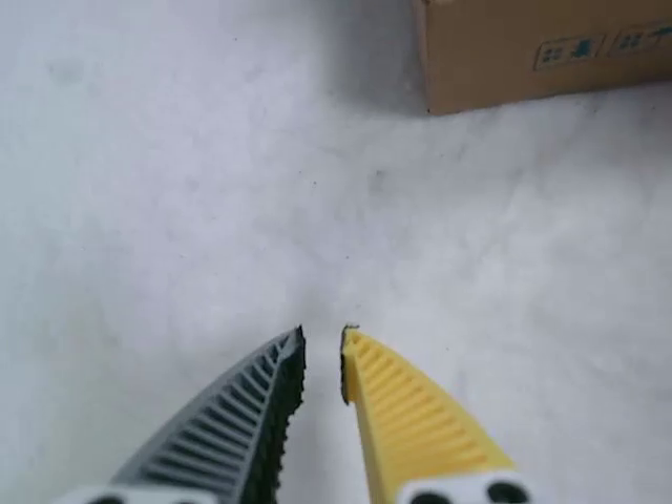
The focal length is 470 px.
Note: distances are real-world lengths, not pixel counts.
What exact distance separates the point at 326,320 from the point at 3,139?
8.04 inches

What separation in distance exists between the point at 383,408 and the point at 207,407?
3.9cm

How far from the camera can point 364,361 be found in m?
0.125

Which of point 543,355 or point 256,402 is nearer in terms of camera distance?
point 256,402

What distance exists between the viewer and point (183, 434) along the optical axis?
0.290 ft

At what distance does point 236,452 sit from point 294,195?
4.90 inches

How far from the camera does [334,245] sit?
0.610ft

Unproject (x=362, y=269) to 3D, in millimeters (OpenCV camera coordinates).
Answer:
(9, 6, 180)

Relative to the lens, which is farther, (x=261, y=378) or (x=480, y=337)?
(x=480, y=337)

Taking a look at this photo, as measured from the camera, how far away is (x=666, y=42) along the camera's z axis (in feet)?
0.498

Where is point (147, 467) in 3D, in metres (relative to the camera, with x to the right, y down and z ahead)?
(-0.032, 0.036, 0.080)

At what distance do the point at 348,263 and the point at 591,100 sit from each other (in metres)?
0.108

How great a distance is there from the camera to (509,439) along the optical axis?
0.152m

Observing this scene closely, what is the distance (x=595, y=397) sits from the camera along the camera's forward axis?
15.1 cm

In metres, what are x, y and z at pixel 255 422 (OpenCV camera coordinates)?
(-0.016, 0.033, 0.094)

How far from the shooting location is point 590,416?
15.0 cm

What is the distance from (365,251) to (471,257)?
39mm

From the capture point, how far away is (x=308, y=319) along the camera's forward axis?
0.587ft

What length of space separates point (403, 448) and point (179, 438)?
4.3 centimetres

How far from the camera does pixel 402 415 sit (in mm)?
105

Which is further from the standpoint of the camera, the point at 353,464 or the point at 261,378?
the point at 353,464
